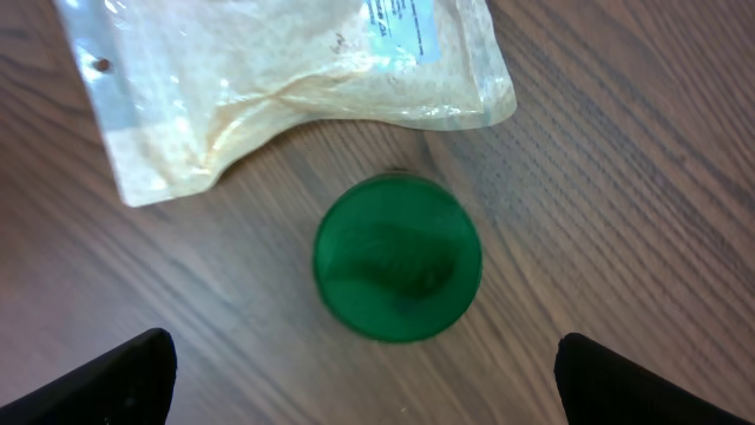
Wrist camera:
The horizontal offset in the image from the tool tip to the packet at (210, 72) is 88 millimetres to the left.
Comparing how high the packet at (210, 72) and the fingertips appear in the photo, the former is higher.
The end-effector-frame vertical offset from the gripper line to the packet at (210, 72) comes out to 54 millimetres up.
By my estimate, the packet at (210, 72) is 203 millimetres from the camera.
